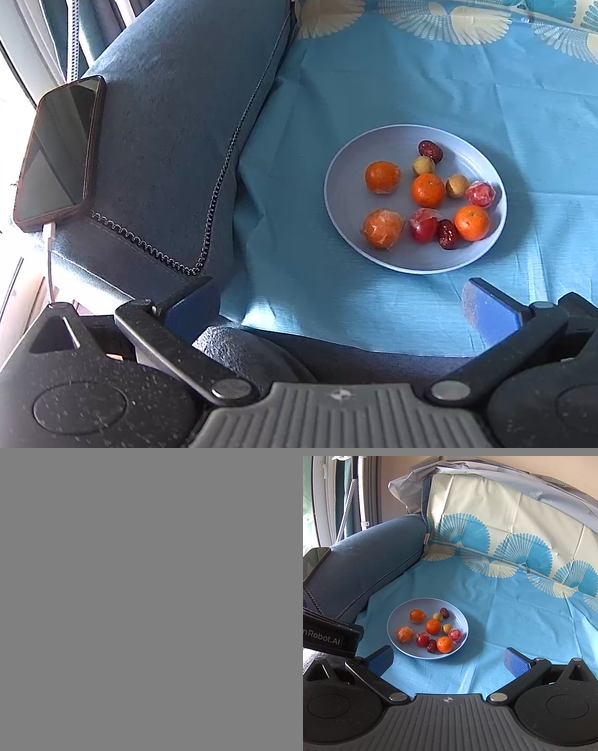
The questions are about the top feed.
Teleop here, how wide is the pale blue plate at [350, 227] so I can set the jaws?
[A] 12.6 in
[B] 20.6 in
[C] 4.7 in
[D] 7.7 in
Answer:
D
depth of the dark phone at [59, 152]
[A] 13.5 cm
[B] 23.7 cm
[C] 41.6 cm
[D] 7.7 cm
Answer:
B
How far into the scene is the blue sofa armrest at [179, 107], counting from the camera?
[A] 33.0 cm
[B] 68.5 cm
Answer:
A
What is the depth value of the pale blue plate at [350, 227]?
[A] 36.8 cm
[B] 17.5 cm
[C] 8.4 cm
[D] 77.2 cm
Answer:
A
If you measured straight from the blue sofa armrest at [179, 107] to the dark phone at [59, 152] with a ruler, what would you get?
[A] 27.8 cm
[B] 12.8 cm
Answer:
B
